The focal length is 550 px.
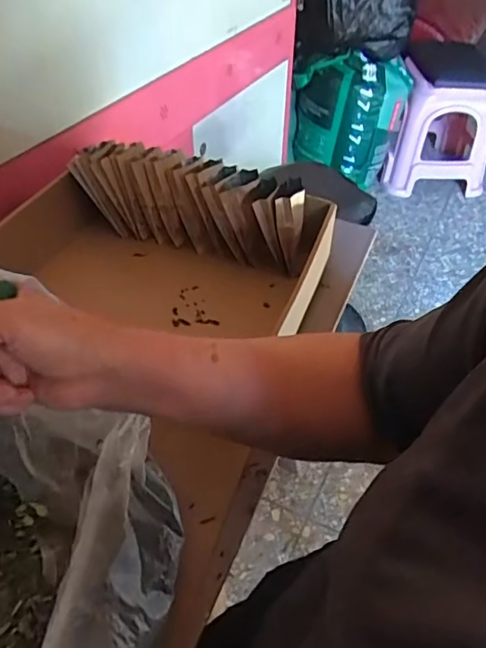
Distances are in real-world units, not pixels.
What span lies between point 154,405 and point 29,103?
782mm

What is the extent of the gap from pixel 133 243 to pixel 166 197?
8.3cm

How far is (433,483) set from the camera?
9.05 inches

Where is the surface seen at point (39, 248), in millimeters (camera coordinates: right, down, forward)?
(-276, -103, 770)

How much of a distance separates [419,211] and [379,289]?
1.552 feet

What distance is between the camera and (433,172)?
1.882 m

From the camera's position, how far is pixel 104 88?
42.95 inches

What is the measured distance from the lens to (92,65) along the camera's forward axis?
101.7 centimetres

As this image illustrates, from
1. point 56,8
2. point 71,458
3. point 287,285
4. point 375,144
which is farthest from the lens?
point 375,144

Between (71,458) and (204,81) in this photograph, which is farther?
(204,81)

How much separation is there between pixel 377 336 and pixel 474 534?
0.187 meters

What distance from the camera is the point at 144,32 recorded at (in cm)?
105.3

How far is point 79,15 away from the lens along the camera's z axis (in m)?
0.899

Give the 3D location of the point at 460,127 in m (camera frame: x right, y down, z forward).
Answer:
(0.848, -0.766, 2.083)

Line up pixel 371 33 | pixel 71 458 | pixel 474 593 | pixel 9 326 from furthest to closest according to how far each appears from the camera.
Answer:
pixel 371 33
pixel 71 458
pixel 9 326
pixel 474 593

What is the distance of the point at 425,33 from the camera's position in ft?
6.104

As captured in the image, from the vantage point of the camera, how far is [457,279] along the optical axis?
1.543m

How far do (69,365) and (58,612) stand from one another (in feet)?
0.425

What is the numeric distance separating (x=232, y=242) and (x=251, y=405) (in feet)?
1.031

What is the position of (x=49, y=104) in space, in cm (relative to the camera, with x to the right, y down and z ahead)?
(-33.8, -38.4, 98.2)

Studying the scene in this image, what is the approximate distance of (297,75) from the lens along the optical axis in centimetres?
158.4

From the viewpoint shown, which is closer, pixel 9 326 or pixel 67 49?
pixel 9 326

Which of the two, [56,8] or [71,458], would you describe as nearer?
[71,458]
